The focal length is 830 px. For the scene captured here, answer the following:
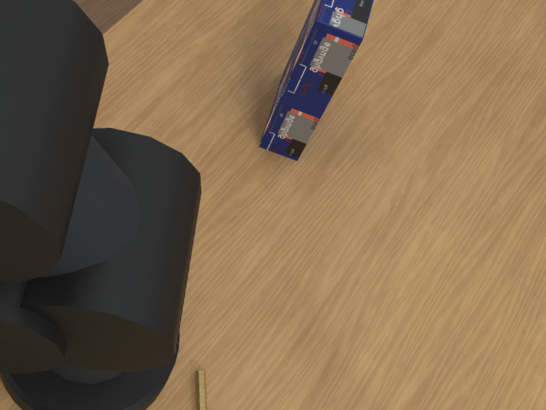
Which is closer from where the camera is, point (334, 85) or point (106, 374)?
point (106, 374)

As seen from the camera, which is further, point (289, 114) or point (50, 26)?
point (289, 114)

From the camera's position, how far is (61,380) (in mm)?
575

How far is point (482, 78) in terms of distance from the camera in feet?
2.824

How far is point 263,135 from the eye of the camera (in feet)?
2.433

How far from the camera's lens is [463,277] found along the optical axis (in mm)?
740

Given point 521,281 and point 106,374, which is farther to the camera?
point 521,281

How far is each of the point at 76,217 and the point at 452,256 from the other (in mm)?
437

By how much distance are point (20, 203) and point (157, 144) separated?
0.150 metres

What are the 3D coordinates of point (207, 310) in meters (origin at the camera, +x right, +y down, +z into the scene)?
(-0.052, 0.085, 0.664)

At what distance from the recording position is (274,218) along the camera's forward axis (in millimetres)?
720

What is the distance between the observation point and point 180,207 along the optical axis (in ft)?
1.542

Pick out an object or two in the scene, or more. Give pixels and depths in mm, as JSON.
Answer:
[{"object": "box", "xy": [314, 72], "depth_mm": 647}]

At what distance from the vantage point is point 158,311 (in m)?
0.435

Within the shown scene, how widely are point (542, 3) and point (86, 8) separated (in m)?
0.961

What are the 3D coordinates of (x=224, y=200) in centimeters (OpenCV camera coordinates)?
(-4.2, -0.4, 71.5)

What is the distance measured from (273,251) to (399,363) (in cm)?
14.1

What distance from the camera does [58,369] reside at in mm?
568
